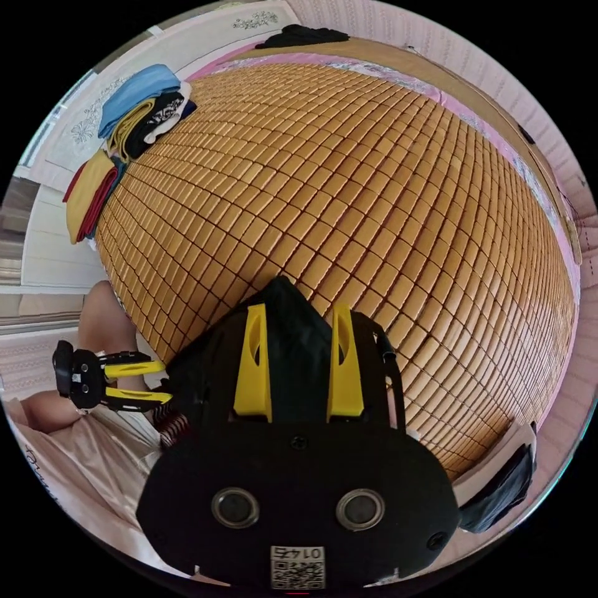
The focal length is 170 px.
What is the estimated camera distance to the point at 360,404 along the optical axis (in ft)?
0.194

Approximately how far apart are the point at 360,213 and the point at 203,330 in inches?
11.18

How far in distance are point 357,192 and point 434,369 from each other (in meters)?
0.278

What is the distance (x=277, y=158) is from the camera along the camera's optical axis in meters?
0.231

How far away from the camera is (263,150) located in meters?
0.235

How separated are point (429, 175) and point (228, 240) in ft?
1.153

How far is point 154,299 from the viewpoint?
257 millimetres

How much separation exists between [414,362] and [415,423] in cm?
11.1

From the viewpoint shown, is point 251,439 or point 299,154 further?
point 299,154

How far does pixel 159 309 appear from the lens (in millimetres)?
255

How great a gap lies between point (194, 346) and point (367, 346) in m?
0.256

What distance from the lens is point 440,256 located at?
0.198 metres

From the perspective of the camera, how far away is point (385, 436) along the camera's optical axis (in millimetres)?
43

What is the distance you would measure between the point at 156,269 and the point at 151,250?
0.048m

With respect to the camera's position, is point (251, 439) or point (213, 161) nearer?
point (251, 439)

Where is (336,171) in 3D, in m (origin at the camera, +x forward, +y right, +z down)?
(0.219, 0.056, -0.205)

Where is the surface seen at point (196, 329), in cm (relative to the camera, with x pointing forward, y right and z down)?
(24.1, -16.0, 3.6)

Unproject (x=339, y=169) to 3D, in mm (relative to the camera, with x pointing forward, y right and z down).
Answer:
(218, 61, -211)

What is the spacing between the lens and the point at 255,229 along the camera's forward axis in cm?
22.9

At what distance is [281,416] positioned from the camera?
0.221 metres

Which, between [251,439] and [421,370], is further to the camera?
[421,370]
